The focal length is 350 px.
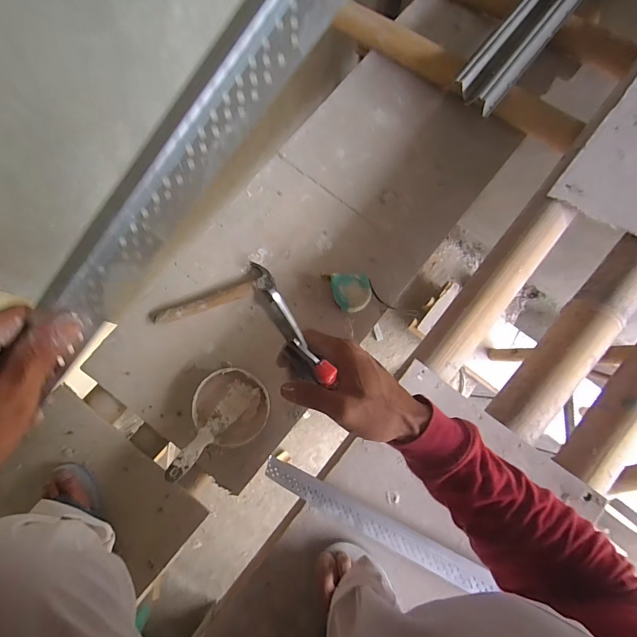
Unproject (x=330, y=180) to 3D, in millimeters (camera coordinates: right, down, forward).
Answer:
(23, -311, 810)

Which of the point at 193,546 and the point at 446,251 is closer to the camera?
the point at 193,546

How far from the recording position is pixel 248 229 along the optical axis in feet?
2.499

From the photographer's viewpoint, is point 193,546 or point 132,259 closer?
point 132,259

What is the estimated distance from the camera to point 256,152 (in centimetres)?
108.1

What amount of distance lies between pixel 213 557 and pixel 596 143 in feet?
7.744

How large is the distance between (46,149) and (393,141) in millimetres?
692

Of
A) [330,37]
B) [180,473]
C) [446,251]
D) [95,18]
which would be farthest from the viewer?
[446,251]

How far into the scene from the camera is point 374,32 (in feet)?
2.797

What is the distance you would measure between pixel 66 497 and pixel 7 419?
2.034 feet

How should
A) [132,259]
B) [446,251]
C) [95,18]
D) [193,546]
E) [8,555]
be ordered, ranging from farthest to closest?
[446,251], [193,546], [95,18], [8,555], [132,259]

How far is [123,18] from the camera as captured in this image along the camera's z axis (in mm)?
474

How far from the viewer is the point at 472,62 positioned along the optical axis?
784mm

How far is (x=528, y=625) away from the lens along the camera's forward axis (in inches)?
6.89

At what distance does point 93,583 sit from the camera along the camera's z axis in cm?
29.4

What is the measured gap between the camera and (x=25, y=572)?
0.252 meters

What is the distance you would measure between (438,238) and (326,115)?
391mm

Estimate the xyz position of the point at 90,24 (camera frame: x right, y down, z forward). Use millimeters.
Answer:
(-306, -391, 451)

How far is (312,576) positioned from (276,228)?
2.080ft

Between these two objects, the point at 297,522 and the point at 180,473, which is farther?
the point at 180,473

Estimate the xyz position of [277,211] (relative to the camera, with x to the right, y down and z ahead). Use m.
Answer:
(-0.095, -0.236, 0.777)

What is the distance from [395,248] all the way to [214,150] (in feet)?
2.049

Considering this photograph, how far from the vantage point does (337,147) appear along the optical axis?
2.726ft
